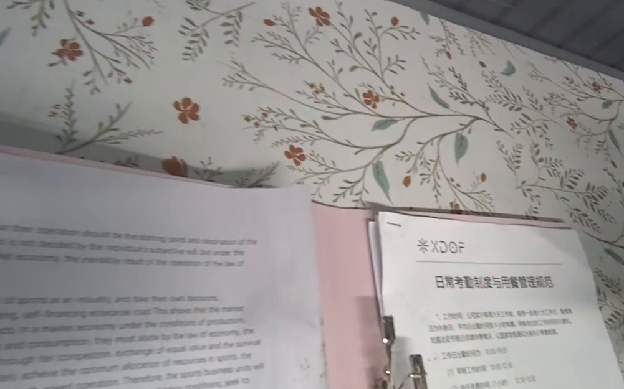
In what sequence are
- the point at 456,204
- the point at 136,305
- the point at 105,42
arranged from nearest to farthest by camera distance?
the point at 136,305, the point at 105,42, the point at 456,204

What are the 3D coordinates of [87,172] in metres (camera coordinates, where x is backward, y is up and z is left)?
(-0.224, 0.010, 0.120)

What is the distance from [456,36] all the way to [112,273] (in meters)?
0.370

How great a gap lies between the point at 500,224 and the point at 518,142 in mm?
102

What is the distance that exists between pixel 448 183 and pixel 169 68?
0.224 m

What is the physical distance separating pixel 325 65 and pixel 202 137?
12.0cm

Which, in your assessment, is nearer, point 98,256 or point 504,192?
point 98,256

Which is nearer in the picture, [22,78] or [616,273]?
[22,78]

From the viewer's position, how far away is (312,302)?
0.247 meters

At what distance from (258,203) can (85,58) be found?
0.127 m

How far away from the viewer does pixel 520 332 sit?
0.309 metres

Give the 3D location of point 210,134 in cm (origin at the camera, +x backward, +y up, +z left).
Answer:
(-26.5, 3.4, 6.3)

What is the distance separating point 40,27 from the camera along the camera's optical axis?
0.802 feet

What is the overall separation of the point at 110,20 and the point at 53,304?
0.165m

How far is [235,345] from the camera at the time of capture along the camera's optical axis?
21.9 centimetres

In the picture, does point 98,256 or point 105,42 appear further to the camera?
point 105,42

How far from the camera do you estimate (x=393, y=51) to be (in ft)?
1.223

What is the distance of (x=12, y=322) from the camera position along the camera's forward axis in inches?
7.28

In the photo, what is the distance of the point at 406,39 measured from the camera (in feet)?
1.267

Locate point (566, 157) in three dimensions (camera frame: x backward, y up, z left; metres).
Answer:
(-0.428, 0.034, -0.257)

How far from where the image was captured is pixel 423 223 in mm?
303

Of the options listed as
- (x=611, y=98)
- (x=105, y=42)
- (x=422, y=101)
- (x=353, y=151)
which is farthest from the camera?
(x=611, y=98)

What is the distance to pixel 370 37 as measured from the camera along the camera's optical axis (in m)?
0.366
